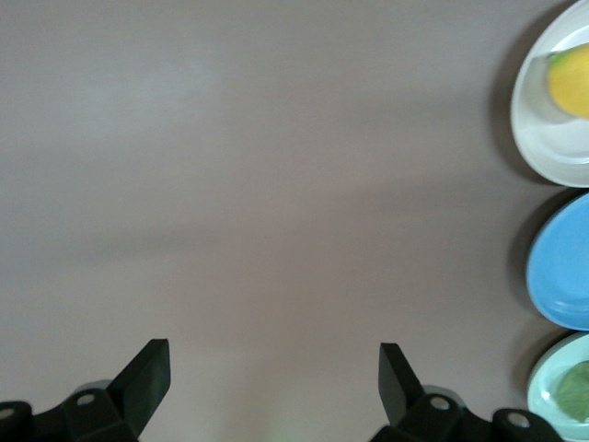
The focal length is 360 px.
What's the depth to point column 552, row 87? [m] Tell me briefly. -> It's roughly 0.360 m from the lens.
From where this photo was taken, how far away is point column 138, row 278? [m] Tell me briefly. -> It's about 0.467 m away.
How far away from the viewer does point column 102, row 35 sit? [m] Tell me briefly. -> Somewhere near 0.377 m.
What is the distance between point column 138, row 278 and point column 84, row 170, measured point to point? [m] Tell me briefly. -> My estimate is 0.149 m.
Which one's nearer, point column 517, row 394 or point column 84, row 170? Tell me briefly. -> Point column 84, row 170 is closer to the camera.
